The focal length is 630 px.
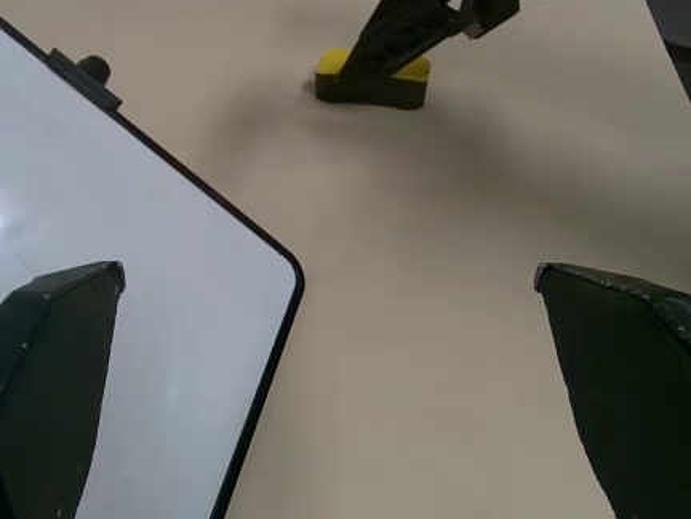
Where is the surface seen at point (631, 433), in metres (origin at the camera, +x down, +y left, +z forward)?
(0.021, -0.035, 0.082)

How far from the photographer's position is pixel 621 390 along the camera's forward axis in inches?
3.31

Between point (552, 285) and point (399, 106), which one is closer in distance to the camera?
point (552, 285)

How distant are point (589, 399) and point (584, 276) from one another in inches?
0.68

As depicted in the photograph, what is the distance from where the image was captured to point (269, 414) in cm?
24.7

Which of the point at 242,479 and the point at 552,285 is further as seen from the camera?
the point at 242,479

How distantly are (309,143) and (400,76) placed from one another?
7.3 cm

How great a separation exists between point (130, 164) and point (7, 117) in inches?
1.95

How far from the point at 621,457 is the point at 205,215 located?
0.21 m

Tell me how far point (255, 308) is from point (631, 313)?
0.20m

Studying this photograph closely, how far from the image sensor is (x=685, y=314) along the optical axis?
77mm

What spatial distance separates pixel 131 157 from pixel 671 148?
328 mm

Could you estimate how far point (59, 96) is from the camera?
0.23 meters

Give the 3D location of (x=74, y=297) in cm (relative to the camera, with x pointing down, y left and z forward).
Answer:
(0.5, 3.5, 7.9)

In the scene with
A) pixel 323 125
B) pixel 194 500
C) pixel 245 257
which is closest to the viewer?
pixel 194 500

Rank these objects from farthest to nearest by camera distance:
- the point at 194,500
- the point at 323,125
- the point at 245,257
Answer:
the point at 323,125
the point at 245,257
the point at 194,500

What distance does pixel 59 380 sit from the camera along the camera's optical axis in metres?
0.07

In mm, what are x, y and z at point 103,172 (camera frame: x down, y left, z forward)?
(-33, 93, 233)

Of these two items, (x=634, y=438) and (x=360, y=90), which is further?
(x=360, y=90)

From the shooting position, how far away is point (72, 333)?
7.7 cm

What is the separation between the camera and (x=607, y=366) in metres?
0.09

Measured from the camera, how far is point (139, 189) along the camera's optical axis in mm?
244

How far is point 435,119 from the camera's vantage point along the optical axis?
0.41 meters
